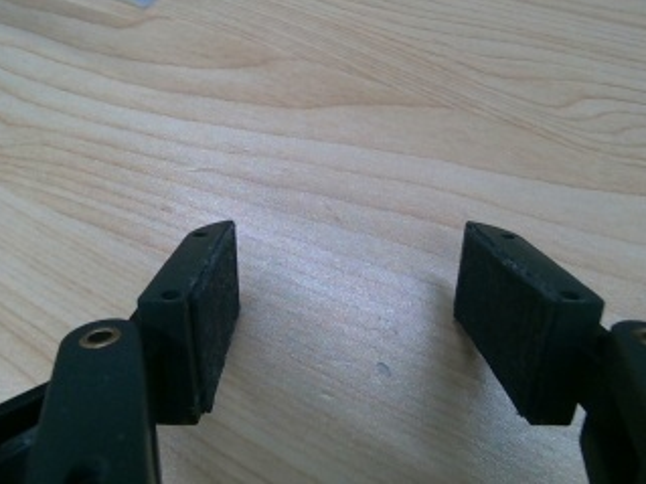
Next, the distance between point [612, 235] and point [310, 296]. Measure in centimeters.
8.5
For this image, determine the depth of point [612, 235]. Measure in centimeters.
12.2
What is the distance between the camera and point [482, 361]? Measure in centimeters.
10.5
Tell me whether point [310, 296] is closer to the camera than point [335, 154].
yes
how far point [213, 148] from point [335, 154]
Measure in centimeters.
3.7
Estimate the true distance between point [219, 142] and point [482, 361]. Measure in centimeters.
9.6
Quick one: depth of point [213, 148]? Measure in centimeters.
13.4
Quick one: depth of point [456, 221]? Measure in centimeters.
12.3
